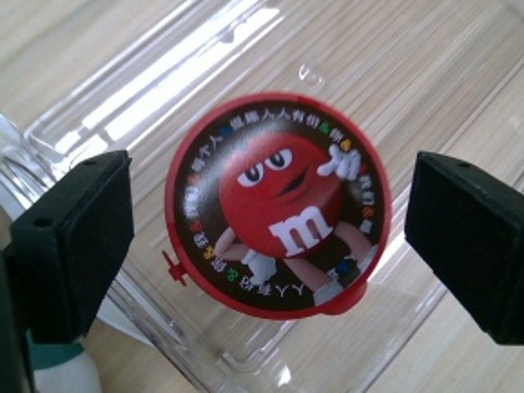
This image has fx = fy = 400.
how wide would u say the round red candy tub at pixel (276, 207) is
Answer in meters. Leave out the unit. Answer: 0.052
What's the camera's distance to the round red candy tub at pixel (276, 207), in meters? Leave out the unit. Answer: 0.101
